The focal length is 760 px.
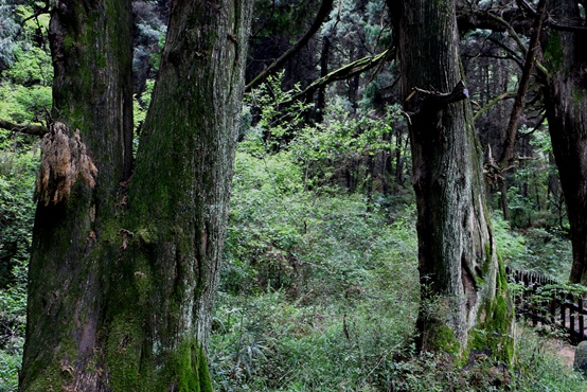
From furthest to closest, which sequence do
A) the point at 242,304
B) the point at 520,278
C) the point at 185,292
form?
the point at 520,278 > the point at 242,304 > the point at 185,292

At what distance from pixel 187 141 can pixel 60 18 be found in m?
1.08

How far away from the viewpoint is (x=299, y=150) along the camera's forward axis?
15286 millimetres

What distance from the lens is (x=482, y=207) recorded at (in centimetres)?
738

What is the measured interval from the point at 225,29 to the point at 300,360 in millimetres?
2998

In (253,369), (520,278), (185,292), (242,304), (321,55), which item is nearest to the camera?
(185,292)

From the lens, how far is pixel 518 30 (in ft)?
41.8

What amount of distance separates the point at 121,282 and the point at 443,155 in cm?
365

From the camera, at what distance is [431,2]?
288 inches

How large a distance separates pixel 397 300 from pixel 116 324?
3622mm

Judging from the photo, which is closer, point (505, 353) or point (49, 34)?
point (49, 34)

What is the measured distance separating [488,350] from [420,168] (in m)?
1.84

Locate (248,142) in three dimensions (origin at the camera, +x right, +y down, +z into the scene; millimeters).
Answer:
(-885, -1079, 15557)

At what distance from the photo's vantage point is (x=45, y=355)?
14.7 ft

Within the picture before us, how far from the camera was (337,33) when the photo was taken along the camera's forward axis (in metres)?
20.7

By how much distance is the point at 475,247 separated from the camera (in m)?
7.11

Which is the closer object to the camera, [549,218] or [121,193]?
[121,193]

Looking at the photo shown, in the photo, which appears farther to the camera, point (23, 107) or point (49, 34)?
point (23, 107)

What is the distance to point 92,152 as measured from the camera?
4775mm

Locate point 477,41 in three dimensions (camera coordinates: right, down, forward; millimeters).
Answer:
(4184, -3521, 16960)

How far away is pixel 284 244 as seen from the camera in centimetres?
1263

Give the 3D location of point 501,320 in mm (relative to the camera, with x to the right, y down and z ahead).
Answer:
(1965, 1180, 7005)

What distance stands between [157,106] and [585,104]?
9217 millimetres
